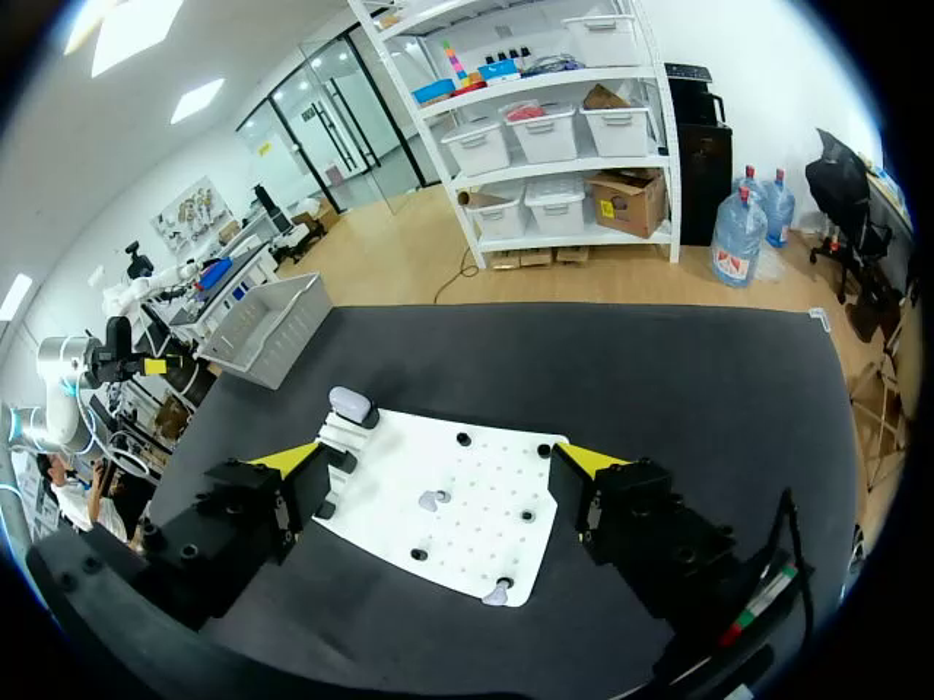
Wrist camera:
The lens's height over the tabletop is 273 mm.
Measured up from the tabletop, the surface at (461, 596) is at 0 mm.
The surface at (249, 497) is 230 mm above the tabletop.
